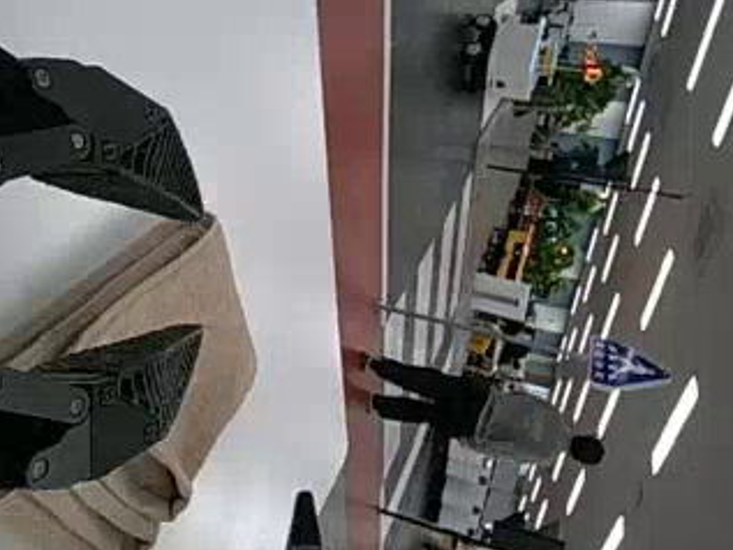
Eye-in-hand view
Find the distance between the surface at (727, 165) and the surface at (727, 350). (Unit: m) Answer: 2.2 metres
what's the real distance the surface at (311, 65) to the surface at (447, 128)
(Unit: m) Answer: 4.7 metres
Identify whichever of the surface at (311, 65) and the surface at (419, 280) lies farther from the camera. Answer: the surface at (419, 280)
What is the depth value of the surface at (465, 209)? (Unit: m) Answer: 6.7 metres
